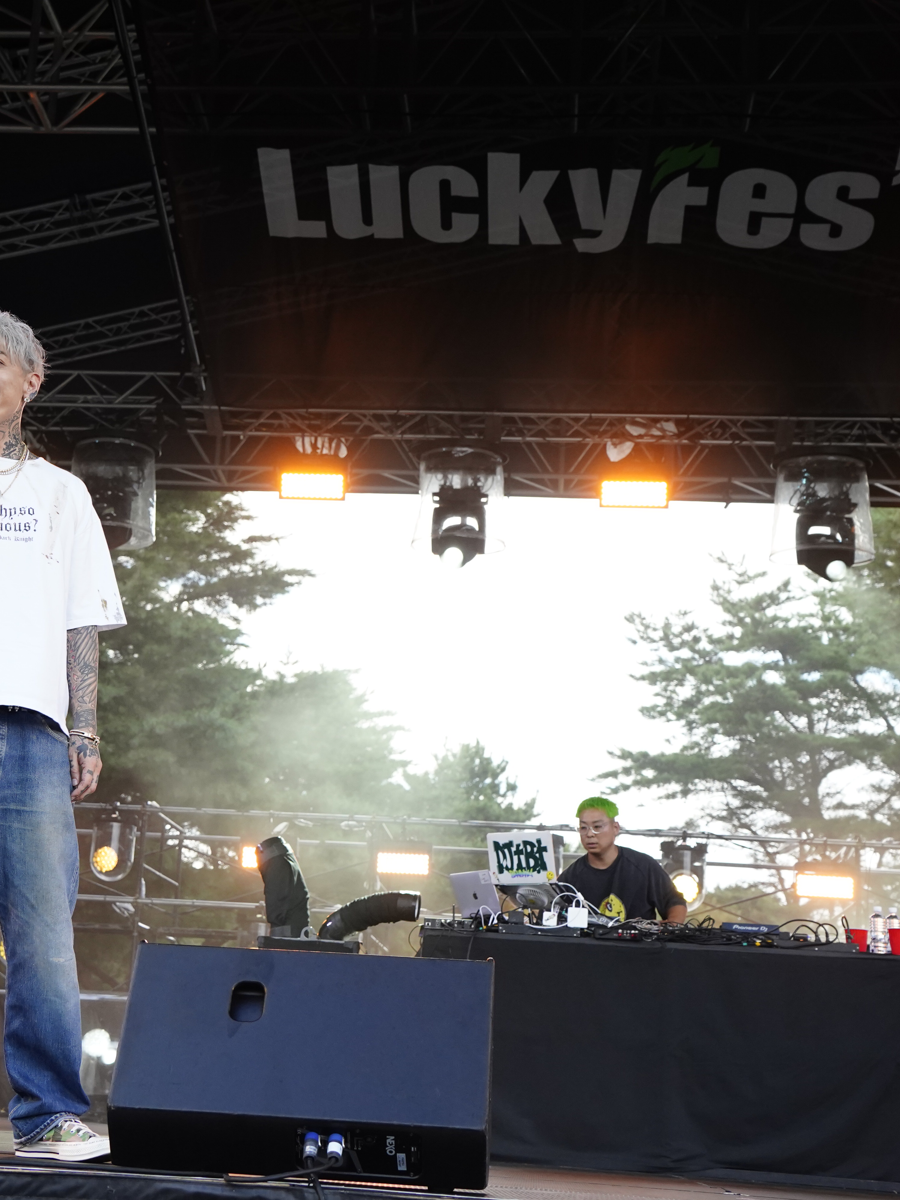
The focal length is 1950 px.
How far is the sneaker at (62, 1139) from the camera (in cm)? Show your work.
Edge pixels: (15, 1142), (110, 1152)
Physical span parallel to the image plane ≈ 18.8 cm
Span in the image = √((110 − 15)² + (1152 − 1142)²) = 96 px
Distance = focal length × physical span / span in the image = 1950 × 18.8 / 96 = 381.9 cm
